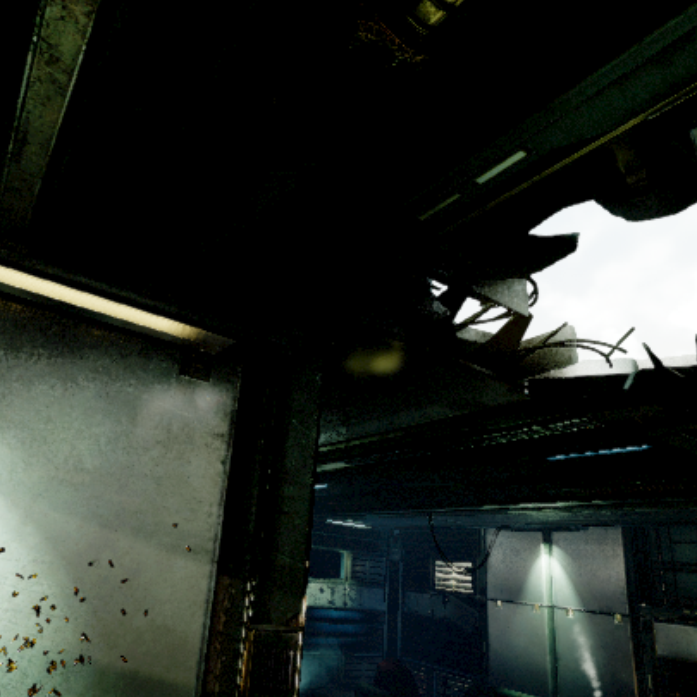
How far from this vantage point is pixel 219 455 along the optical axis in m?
2.44

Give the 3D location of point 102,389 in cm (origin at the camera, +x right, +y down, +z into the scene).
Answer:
(-103, 18, 220)

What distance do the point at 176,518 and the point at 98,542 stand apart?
1.08 feet

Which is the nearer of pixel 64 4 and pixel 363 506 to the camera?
pixel 64 4

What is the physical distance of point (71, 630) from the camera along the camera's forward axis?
1878 mm

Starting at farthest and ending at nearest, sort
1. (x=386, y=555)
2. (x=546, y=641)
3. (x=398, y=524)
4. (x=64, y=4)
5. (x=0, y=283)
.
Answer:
(x=386, y=555) > (x=398, y=524) > (x=546, y=641) > (x=0, y=283) > (x=64, y=4)

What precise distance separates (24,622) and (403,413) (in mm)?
3777

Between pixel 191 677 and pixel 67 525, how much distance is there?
80 centimetres

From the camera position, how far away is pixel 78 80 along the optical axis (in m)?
1.18

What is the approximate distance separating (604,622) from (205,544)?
11.7m

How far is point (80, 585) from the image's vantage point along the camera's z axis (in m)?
1.94

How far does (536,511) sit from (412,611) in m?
6.65

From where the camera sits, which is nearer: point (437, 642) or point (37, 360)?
point (37, 360)

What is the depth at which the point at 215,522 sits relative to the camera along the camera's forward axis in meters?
2.34

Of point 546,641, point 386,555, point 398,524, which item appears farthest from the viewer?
point 386,555

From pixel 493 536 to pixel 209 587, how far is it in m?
11.7

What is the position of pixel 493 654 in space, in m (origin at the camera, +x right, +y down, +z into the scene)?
(3.34, 7.28, 12.99)

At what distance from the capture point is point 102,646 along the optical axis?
6.32 feet

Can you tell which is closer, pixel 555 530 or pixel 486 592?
pixel 555 530

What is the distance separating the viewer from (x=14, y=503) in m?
1.88

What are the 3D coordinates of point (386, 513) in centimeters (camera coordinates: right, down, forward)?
(83, 394, 1288)

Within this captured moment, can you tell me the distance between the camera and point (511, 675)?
1249 centimetres

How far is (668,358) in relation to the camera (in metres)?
4.20
